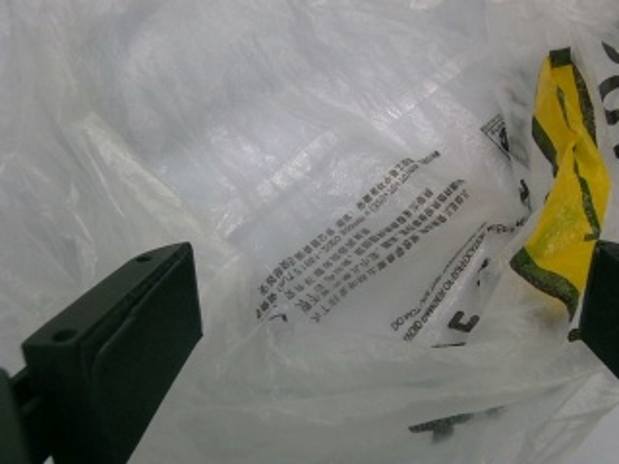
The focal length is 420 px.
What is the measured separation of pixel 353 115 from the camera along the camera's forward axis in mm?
188

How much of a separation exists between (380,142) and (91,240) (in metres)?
0.117

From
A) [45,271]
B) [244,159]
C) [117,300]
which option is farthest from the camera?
[244,159]

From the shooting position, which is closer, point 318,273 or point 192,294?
point 192,294

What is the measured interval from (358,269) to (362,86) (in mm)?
96

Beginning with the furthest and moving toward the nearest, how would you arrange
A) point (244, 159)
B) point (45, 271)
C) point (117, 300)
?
point (244, 159) → point (45, 271) → point (117, 300)

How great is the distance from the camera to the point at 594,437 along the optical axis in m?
0.151

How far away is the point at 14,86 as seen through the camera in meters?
0.165

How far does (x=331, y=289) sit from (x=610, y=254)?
0.087m

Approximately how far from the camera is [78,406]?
0.198 ft

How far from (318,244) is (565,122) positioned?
9.5 centimetres

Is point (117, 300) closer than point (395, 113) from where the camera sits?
Yes

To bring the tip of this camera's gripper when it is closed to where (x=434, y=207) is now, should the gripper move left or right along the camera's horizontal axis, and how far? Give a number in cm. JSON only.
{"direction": "right", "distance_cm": 2.7}

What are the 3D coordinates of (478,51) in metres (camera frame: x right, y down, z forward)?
(0.089, -0.096, 0.214)

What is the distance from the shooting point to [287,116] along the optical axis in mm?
182

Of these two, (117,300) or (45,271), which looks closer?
(117,300)

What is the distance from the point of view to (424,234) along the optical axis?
0.500 ft

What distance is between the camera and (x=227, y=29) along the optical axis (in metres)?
0.194

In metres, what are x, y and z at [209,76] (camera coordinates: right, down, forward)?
(-0.042, -0.067, 0.184)

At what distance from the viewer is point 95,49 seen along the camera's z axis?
178 mm

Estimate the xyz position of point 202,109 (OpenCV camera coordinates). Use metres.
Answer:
(-0.044, -0.051, 0.178)

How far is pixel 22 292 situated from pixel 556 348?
158 mm

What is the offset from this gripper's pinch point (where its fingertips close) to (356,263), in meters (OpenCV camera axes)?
(-0.003, 0.004, 0.035)

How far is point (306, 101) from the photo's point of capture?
7.38 inches

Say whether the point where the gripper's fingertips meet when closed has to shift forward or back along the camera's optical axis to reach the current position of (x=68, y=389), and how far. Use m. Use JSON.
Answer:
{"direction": "back", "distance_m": 0.052}

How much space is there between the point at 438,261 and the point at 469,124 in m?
0.079

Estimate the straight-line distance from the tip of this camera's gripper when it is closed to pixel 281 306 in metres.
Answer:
0.045
